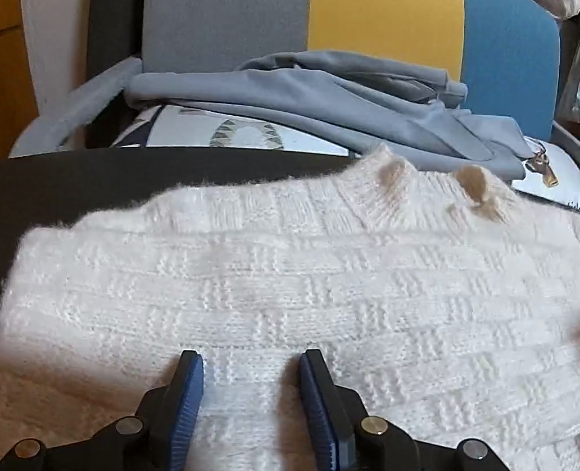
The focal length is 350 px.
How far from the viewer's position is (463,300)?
16.4 cm

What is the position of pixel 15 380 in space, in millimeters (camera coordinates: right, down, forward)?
(-118, 61, 105)

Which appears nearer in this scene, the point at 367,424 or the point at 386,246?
the point at 367,424

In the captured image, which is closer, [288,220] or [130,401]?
[130,401]

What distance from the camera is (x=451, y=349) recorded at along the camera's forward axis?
0.142 meters

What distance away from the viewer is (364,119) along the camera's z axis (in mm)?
574

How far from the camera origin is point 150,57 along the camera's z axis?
0.709 m

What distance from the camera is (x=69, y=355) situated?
4.67 inches

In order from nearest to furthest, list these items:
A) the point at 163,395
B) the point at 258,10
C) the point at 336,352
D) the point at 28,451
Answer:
the point at 28,451 → the point at 163,395 → the point at 336,352 → the point at 258,10

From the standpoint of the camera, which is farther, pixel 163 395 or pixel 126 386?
pixel 126 386

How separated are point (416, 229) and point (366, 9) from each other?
0.703m

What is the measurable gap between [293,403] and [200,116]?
543 mm

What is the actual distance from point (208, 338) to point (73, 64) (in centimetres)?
125.8

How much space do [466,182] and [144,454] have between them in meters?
0.271

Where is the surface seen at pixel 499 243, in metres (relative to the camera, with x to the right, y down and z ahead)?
(0.142, 0.002, 0.204)

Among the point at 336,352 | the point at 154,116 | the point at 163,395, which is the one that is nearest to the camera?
the point at 163,395

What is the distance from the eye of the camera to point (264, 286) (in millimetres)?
159

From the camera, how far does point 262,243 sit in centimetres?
17.9

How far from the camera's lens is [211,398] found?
4.53 inches

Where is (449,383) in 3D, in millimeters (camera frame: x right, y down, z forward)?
(71, 61, 128)

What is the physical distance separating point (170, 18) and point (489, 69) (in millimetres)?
798

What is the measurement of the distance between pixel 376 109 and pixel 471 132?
222 millimetres

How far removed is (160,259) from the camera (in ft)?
0.546
